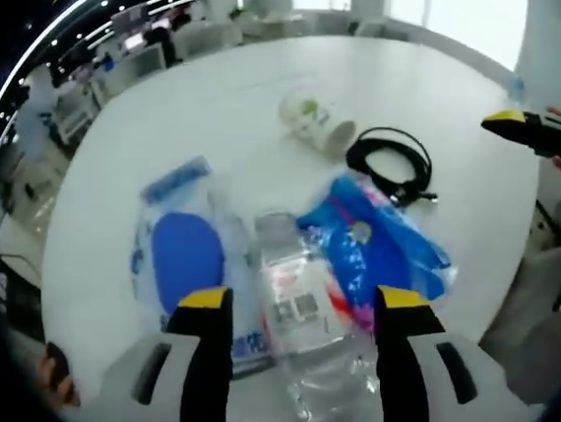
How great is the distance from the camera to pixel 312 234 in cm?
17.6

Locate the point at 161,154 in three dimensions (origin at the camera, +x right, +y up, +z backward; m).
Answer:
(-0.192, 0.087, -0.287)

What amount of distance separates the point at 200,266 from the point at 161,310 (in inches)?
2.24

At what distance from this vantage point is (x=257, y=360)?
0.122 m

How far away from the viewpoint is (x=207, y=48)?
150.6 cm

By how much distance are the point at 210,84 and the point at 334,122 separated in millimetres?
413

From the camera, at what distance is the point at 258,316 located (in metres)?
0.144

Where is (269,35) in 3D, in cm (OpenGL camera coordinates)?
(-26.1, 270.7, -239.6)

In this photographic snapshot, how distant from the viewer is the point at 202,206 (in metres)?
0.202

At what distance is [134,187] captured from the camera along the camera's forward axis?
9.92 inches

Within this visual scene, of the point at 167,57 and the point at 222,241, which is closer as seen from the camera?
the point at 222,241

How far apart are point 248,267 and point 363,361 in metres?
0.120

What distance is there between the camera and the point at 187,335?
0.071m

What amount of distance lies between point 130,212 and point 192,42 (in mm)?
2081

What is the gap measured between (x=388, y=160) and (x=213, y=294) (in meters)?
0.243

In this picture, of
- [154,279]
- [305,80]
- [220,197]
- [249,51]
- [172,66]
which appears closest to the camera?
[154,279]

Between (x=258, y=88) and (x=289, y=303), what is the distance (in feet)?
1.384

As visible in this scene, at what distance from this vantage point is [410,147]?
247 millimetres

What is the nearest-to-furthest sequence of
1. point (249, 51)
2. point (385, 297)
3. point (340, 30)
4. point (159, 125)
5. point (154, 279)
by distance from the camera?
point (385, 297) → point (154, 279) → point (159, 125) → point (249, 51) → point (340, 30)

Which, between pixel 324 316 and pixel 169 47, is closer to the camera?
pixel 324 316

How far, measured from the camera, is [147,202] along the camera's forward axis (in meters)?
0.214

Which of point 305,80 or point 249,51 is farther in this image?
point 249,51

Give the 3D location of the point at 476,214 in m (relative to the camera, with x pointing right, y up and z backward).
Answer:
(0.241, -0.008, -0.173)
